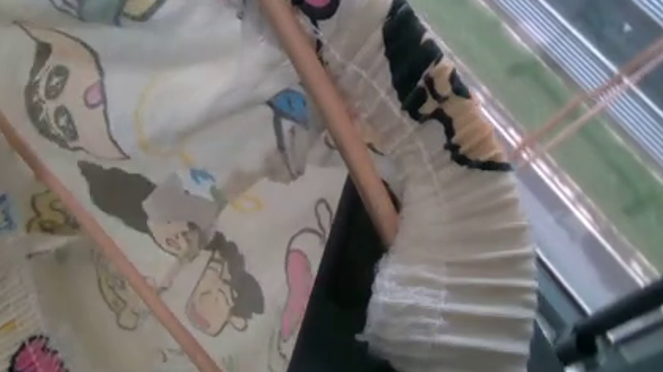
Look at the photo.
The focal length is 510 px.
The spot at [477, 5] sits 1302 mm from the camera.
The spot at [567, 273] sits 1341 mm from the camera.
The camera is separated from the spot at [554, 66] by 1198 mm.
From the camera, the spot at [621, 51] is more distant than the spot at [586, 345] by 560 mm.
